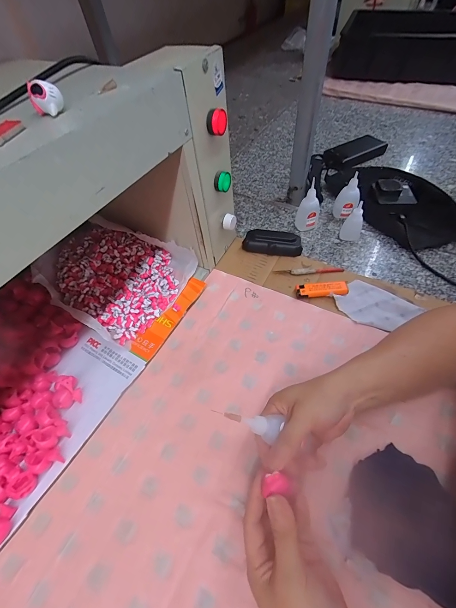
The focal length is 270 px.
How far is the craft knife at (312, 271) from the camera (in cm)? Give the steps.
Edges: (275, 273), (341, 268)
Physical size parallel to the image plane ≈ 11.7 cm
Size in pixels = √((341 − 275)² + (273 − 268)²) = 66 px
Depth = focal length × physical size ÷ size in pixels = 270 × 11.7 ÷ 66 = 47.9 cm
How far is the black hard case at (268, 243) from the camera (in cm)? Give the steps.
Edges: (242, 240), (302, 246)
Physical size parallel to the image plane ≈ 11.2 cm
Size in pixels = √((302 − 242)² + (246 − 240)²) = 60 px
Depth = focal length × physical size ÷ size in pixels = 270 × 11.2 ÷ 60 = 50.4 cm
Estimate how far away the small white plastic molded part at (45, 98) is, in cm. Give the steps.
Edges: (42, 80), (42, 115)
Physical size parallel to the image plane ≈ 2.7 cm
Size in pixels = 115 − 80 = 35 px
Depth = focal length × physical size ÷ size in pixels = 270 × 2.7 ÷ 35 = 20.8 cm
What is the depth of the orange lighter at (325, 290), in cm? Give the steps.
Edges: (295, 291), (348, 288)
Physical size parallel to the image plane ≈ 8.7 cm
Size in pixels = √((348 − 295)² + (291 − 288)²) = 53 px
Depth = focal length × physical size ÷ size in pixels = 270 × 8.7 ÷ 53 = 44.3 cm
